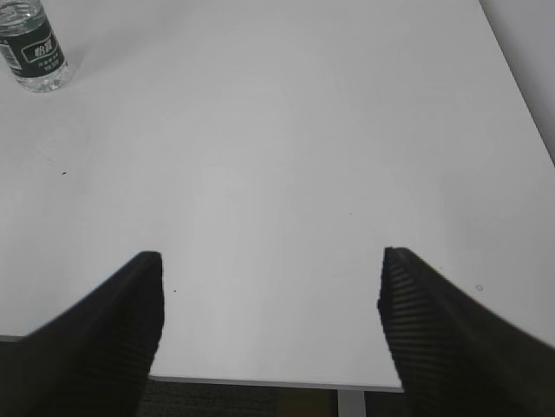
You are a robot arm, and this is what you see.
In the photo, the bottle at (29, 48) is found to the left of the gripper.
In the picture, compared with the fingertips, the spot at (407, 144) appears higher.
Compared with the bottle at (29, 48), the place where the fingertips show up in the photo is lower.
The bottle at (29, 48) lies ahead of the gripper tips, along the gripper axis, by 0.368 metres.
